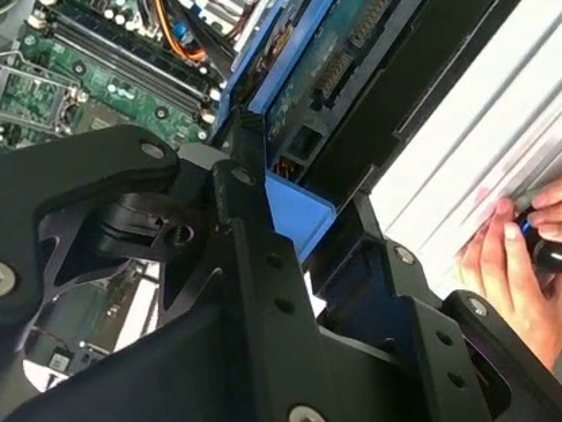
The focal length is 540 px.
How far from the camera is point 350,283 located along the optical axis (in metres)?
0.126

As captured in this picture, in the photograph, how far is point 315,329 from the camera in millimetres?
79

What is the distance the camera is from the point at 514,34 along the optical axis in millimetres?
428

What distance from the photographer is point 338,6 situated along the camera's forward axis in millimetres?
133

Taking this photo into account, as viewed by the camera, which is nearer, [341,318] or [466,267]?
[341,318]

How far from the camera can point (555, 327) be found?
50.7cm

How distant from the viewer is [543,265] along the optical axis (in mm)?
478

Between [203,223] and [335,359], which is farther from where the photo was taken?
[203,223]

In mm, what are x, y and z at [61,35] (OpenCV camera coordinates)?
(-172, -137, 407)

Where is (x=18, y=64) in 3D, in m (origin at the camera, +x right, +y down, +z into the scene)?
(-0.212, -0.118, 0.419)

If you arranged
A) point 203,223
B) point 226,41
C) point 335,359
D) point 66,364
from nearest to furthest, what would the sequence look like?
point 335,359, point 203,223, point 226,41, point 66,364

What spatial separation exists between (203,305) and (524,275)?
1.485 feet

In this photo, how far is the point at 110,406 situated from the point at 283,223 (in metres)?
0.071

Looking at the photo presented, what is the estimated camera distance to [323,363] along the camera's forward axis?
2.90 inches

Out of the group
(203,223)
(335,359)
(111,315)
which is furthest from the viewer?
(111,315)

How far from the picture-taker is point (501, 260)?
1.607ft

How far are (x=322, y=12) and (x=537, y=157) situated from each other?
1.335 feet

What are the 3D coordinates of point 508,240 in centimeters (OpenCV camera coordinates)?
(19.7, 2.5, 47.2)

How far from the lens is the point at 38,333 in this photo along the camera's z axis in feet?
1.306

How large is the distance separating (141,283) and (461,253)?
315 millimetres

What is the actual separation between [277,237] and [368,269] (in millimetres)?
35

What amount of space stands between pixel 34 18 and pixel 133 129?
1.127ft

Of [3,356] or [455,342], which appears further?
[455,342]
